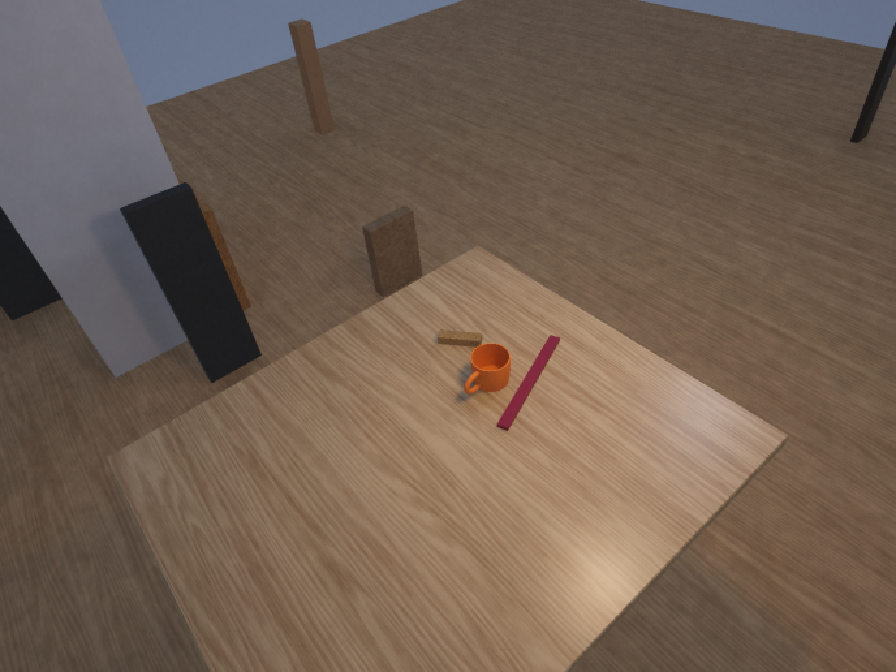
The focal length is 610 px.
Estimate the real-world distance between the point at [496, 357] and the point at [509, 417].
139 millimeters
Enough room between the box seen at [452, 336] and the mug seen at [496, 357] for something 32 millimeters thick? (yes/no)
yes
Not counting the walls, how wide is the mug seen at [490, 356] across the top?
71 millimeters
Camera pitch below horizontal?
44°
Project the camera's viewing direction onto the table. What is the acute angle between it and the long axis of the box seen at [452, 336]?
73°
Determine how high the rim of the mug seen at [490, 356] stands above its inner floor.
59 millimeters
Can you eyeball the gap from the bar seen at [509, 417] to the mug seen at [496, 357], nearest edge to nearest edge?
25 millimeters
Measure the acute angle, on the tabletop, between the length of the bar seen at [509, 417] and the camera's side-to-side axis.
61°
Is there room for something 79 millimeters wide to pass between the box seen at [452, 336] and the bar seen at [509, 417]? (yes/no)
yes
